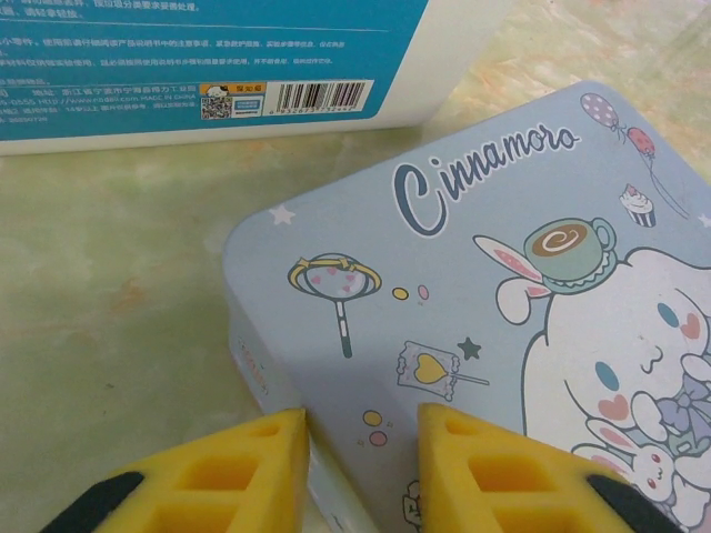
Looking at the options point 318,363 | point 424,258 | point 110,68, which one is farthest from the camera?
point 110,68

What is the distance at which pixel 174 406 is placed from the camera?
0.151 meters

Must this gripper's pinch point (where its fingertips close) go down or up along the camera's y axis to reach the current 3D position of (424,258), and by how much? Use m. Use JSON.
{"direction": "up", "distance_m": 0.032}

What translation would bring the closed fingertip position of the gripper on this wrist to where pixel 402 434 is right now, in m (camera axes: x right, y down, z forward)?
(0.009, 0.008, 0.001)

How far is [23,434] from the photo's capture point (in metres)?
0.136

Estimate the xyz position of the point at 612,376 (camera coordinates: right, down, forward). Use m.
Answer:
(0.072, 0.031, 0.122)

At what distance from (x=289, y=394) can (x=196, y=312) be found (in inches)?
3.14

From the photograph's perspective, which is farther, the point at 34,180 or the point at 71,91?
the point at 34,180

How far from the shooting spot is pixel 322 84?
0.183 m

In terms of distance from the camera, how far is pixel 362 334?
0.345ft

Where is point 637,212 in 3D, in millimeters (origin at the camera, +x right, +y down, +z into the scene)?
(101, -19, 156)

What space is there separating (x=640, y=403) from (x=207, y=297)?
0.488 ft

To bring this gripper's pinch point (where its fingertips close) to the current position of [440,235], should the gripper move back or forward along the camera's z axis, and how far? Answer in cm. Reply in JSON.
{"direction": "forward", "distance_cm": 2.9}

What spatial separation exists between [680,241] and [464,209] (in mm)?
88

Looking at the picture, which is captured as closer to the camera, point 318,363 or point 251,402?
point 318,363

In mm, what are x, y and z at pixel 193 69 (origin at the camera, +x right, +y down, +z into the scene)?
(-58, -71, 156)

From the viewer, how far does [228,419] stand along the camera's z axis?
0.504 ft

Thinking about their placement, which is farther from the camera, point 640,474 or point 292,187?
point 292,187

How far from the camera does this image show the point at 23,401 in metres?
0.139

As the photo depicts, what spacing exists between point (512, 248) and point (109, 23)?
0.457ft

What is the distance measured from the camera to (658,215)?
15.8 cm

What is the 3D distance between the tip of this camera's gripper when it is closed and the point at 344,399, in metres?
0.004

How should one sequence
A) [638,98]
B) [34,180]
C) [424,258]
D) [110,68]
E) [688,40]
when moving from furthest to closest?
[688,40] → [638,98] → [34,180] → [110,68] → [424,258]

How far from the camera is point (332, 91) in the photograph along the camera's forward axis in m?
0.188

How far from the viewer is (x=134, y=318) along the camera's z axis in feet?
0.525

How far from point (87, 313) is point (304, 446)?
110 mm

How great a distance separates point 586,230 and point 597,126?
0.055 m
